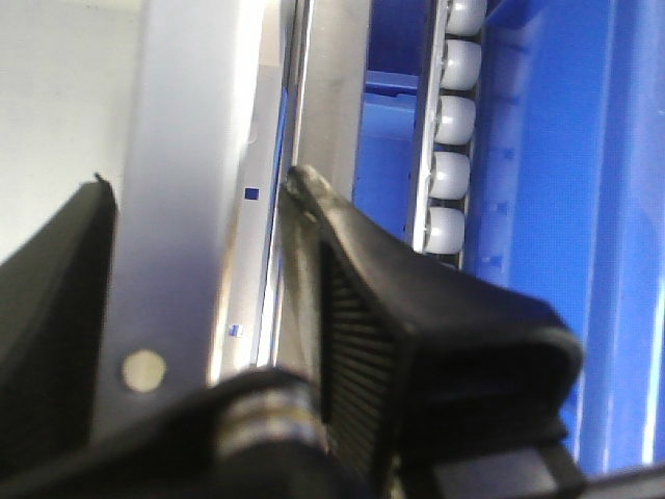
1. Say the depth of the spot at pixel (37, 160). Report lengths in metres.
approx. 0.267 metres
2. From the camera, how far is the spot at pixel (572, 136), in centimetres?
approx. 19.5 centimetres
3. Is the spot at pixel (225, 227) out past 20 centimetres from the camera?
no
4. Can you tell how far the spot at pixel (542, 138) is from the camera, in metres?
approx. 0.226 metres
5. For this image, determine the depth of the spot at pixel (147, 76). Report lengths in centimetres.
approx. 8.7 centimetres
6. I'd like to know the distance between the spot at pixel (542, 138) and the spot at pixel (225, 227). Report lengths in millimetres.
approx. 182 millimetres
